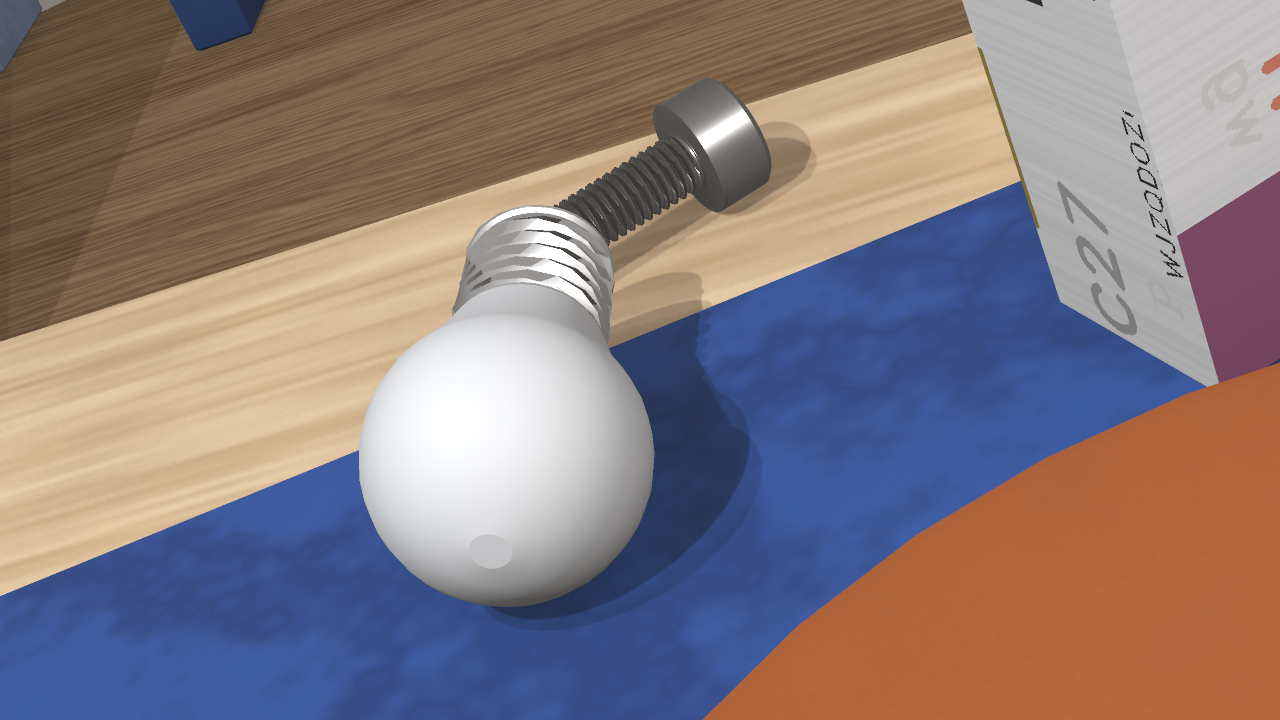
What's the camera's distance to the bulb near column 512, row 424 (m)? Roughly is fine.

0.31 m.

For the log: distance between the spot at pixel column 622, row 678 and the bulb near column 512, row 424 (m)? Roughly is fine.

0.04 m.

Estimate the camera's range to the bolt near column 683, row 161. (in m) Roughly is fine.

0.40 m.

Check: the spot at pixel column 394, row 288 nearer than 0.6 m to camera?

Yes.

